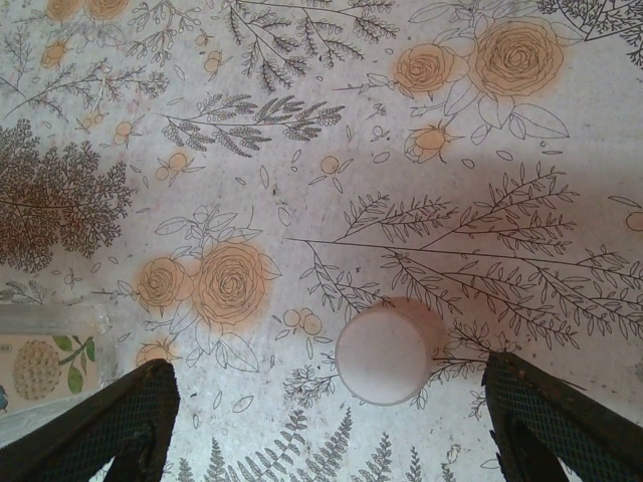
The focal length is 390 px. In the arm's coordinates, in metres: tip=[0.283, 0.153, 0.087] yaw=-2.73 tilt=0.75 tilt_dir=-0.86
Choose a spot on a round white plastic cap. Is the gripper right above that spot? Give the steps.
Round white plastic cap: at (384, 351)
Where the gripper would land: (373, 361)
Gap right in the image ~ 0.005 m
Gap up in the image ~ 0.003 m
Image right, in the arm's axes = (cos(yaw), sin(yaw)) = (cos(-2.73), sin(-2.73)) = (-0.916, -0.400)
Image up, in the arm's axes = (-sin(yaw), cos(yaw)) = (0.400, -0.916)
Move = gap right * image right + gap up * image up = 0.005 * (-0.916, -0.400) + 0.003 * (0.400, -0.916) = (-0.003, -0.005) m
Goal = tip + move = (0.283, 0.153) + (-0.003, -0.005) = (0.280, 0.148) m
Distance to move = sqrt((-0.003)**2 + (-0.005)**2) = 0.006 m
Lined up (within 0.02 m)? 0.006 < 0.02, so yes
